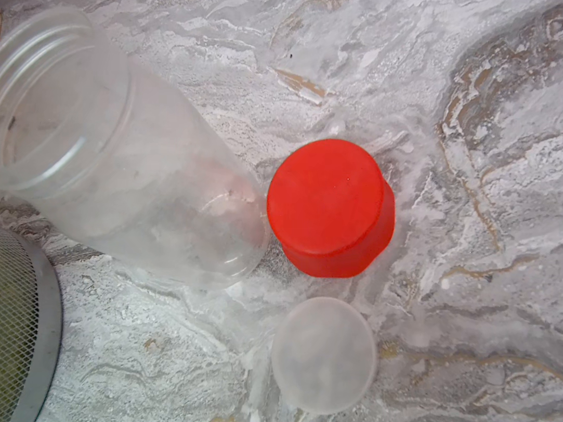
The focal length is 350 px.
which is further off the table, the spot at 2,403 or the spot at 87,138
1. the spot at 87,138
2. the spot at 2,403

1

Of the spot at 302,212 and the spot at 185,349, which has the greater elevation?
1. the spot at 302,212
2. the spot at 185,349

1

